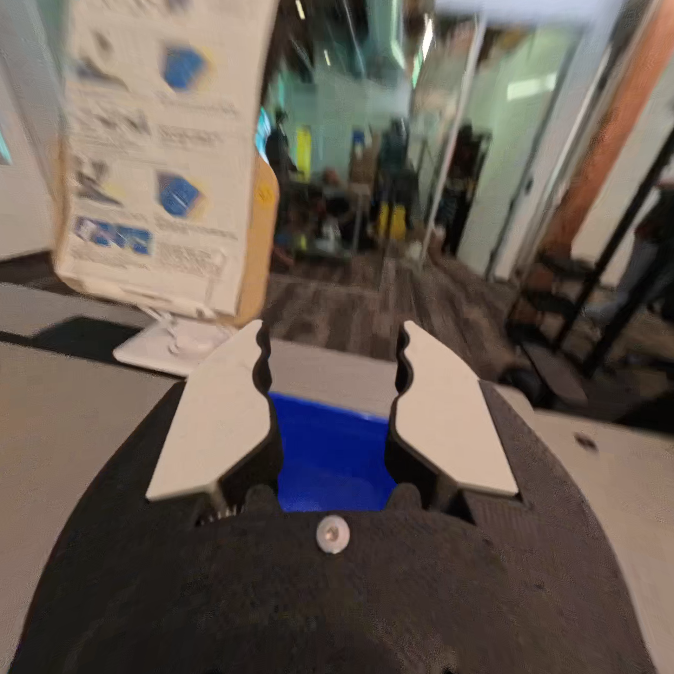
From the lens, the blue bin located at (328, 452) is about 0.35 metres away.
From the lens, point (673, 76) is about 2.77 metres away.
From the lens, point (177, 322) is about 0.60 metres away.
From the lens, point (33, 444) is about 0.35 metres away.
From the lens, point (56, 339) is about 0.52 metres away.
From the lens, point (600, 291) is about 3.83 metres away.
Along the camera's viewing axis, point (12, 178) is 2.37 metres out.
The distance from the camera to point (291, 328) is 2.05 metres.
